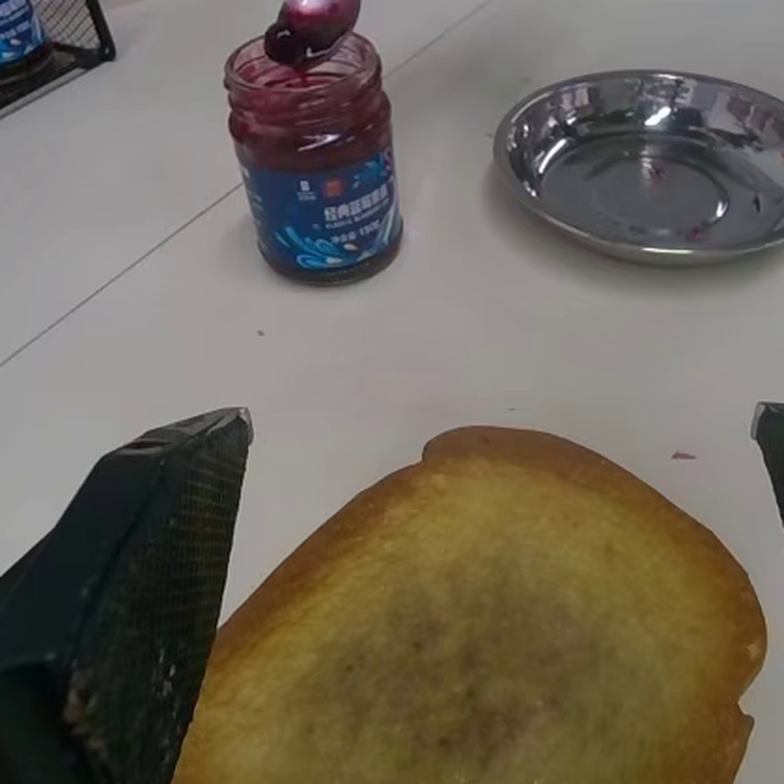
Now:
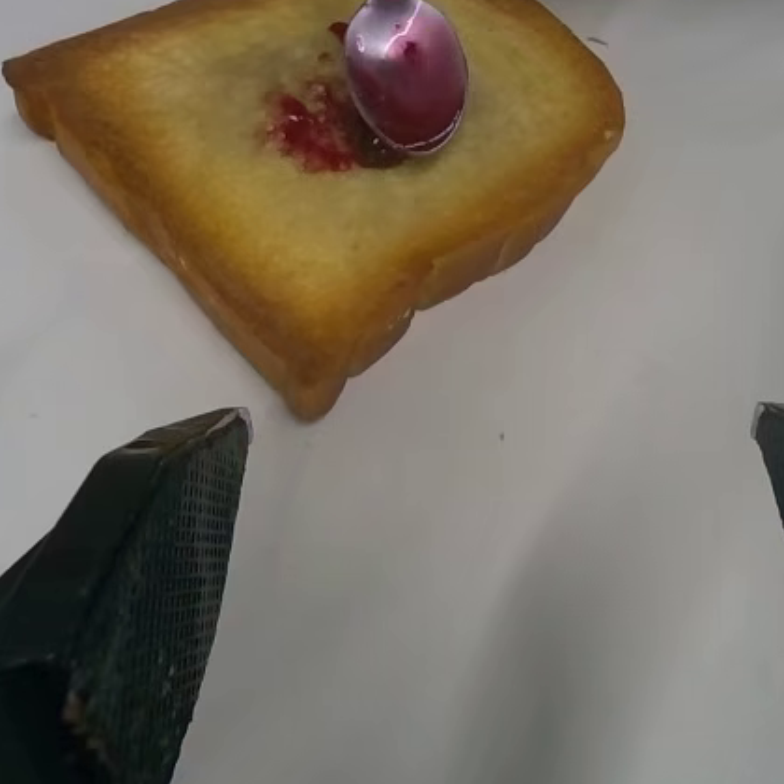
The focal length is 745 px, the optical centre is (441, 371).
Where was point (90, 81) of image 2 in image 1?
hidden
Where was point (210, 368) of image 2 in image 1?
out of view
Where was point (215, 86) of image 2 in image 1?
[296, 733]
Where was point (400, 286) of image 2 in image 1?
out of view
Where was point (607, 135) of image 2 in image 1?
[752, 651]
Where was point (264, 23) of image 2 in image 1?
[332, 609]
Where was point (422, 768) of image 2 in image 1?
out of view
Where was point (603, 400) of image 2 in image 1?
out of view
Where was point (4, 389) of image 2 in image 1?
out of view
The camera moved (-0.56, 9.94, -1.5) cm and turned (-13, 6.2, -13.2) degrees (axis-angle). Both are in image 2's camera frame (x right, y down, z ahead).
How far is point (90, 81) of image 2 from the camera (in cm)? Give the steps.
Match in image 1: hidden, so can't triangulate
Estimated depth ≈ 17.4 cm
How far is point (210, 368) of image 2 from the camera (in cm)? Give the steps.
Match in image 1: out of view, so can't triangulate
Estimated depth ≈ 16.2 cm
